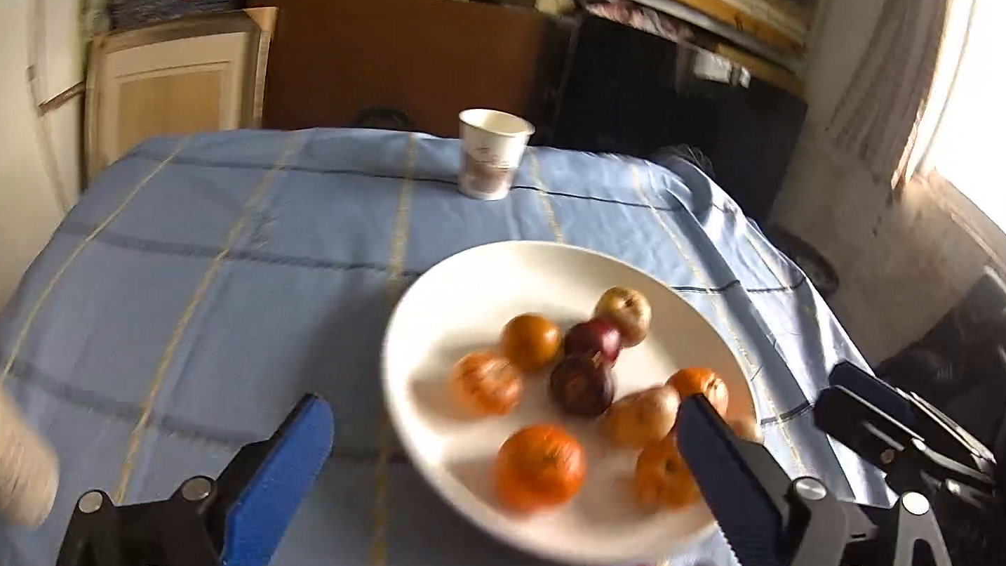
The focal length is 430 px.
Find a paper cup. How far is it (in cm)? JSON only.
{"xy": [492, 161], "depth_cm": 43.2}
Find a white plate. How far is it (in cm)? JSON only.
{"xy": [440, 302], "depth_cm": 29.1}
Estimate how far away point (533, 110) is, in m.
1.218
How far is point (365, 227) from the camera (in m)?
0.379
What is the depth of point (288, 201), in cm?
38.6
